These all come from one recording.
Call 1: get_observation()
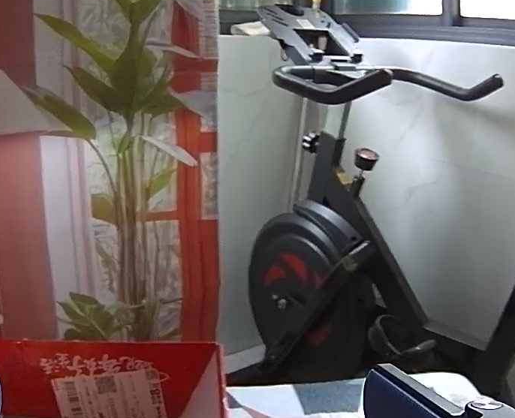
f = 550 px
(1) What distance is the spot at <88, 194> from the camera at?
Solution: Close to 1091 mm.
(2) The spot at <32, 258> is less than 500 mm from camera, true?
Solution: no
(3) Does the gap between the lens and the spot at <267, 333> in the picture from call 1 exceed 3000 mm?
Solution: no
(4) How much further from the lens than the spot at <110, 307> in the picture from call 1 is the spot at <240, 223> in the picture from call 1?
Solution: That's about 544 mm.
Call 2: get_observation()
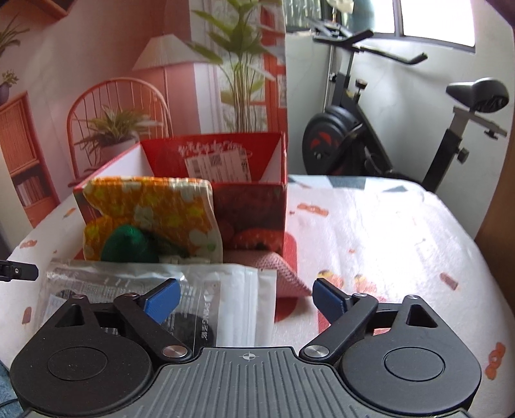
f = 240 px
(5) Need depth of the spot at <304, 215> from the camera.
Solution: Maybe 435 mm.
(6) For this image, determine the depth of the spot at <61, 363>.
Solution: Looks like 41 mm.
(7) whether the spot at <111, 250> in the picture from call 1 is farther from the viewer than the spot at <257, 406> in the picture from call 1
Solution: yes
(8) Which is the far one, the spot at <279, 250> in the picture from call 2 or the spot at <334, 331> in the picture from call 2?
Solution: The spot at <279, 250> in the picture from call 2 is the farther one.
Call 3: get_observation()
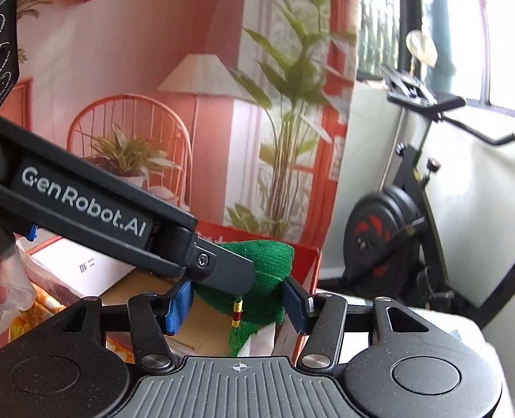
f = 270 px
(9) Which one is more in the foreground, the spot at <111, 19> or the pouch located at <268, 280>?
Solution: Closer: the pouch located at <268, 280>
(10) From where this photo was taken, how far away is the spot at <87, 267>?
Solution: The spot at <87, 267> sits about 329 mm away.
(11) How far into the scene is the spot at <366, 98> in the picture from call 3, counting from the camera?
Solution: It's 1186 mm away.
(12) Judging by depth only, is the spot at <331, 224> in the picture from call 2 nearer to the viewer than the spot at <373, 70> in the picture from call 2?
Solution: yes
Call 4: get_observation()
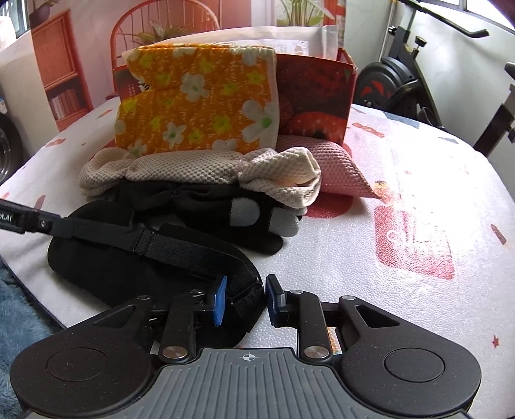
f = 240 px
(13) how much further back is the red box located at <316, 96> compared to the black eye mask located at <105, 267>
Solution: My estimate is 46 mm.
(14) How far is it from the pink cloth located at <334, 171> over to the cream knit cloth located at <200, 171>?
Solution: It's about 132 mm.
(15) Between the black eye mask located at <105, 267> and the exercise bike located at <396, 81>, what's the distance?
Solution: Around 1216 mm, point to point.
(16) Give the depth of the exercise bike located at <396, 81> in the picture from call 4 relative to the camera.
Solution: That's 783 mm.
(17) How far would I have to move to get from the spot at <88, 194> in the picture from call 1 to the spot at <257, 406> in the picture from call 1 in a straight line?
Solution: About 569 mm apart.
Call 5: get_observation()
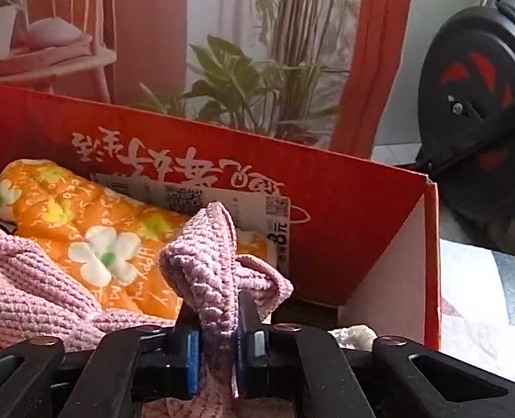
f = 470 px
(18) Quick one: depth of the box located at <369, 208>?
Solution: Roughly 270 mm from the viewpoint.
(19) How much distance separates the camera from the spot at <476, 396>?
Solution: The depth is 73 mm.
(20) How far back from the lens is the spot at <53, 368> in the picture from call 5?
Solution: I'd say 82 mm.
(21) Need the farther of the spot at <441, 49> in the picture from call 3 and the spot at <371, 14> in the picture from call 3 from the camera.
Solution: Farther: the spot at <371, 14> in the picture from call 3
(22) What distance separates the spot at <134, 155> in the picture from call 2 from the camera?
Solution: About 457 mm.
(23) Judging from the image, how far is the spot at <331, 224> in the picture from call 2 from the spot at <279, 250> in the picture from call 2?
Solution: Approximately 150 mm.
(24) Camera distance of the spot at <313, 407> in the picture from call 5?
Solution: Roughly 68 mm from the viewpoint.
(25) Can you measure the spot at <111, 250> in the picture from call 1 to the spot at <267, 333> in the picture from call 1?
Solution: My estimate is 635 mm.
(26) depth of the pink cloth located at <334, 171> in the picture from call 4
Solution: 225 mm.
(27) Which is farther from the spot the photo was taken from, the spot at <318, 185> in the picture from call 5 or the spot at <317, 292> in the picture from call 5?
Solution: Farther: the spot at <317, 292> in the picture from call 5
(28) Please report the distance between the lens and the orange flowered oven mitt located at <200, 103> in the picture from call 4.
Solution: The orange flowered oven mitt located at <200, 103> in the picture from call 4 sits about 241 mm away.
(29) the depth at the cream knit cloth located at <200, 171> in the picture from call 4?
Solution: It's about 219 mm away.
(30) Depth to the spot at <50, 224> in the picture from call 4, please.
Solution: Close to 172 mm.
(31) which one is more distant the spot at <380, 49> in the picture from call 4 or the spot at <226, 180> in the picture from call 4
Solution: The spot at <380, 49> in the picture from call 4 is more distant.
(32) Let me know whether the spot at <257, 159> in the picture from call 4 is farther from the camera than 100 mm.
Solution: yes
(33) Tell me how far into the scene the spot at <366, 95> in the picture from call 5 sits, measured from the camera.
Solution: I'd estimate 887 mm.
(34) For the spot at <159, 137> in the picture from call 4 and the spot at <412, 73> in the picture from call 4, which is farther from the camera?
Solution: Looks like the spot at <412, 73> in the picture from call 4.
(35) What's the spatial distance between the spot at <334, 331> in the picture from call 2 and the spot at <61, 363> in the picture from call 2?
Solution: My estimate is 81 mm.
